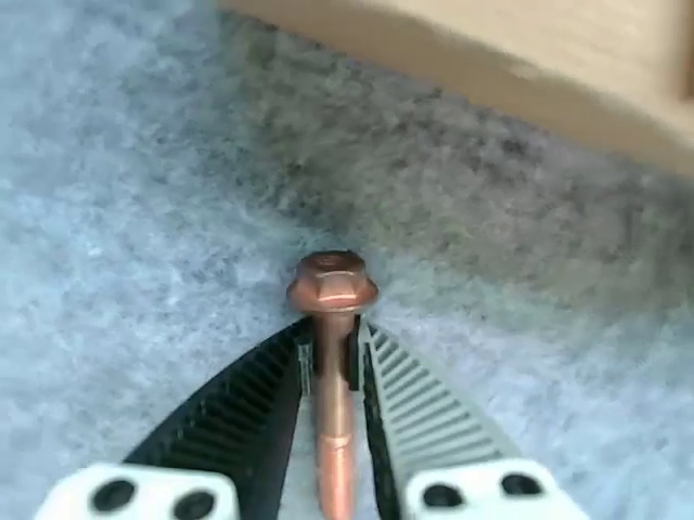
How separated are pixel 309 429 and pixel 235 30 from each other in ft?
0.311

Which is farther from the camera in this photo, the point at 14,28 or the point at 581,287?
the point at 581,287

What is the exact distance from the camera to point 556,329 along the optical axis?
0.123m

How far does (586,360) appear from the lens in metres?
0.126

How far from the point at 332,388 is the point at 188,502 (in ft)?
0.157

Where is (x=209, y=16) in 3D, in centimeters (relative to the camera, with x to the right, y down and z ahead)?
(-2.7, -4.9, 9.8)

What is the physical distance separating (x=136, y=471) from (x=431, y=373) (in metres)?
0.055

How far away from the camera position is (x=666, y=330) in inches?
4.93

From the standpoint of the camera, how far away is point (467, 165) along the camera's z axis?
4.33 inches

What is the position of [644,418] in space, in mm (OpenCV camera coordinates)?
(81, 43, 132)

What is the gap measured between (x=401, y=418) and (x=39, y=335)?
0.284 feet

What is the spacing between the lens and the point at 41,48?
0.320 feet

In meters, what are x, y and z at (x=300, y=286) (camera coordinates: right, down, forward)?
(-0.010, 0.006, 0.104)

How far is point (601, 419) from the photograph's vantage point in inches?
5.17

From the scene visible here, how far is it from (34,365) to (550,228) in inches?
4.98

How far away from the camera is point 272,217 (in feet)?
0.361

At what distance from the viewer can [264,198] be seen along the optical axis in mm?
109

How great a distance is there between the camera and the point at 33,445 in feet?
0.403

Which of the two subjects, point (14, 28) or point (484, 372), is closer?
point (14, 28)

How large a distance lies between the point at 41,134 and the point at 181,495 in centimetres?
7.8
